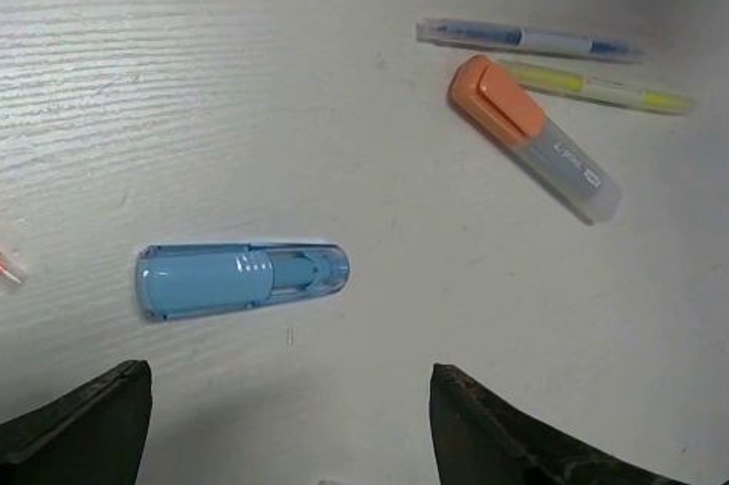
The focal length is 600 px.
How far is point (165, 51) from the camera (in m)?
0.214
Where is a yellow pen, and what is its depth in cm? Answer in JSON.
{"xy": [531, 75], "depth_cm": 28.5}
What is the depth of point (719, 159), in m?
0.368
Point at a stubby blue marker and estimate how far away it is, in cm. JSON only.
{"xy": [186, 281], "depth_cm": 21.4}
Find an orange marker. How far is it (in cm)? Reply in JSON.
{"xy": [484, 90], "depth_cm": 26.0}
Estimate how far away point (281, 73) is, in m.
0.235
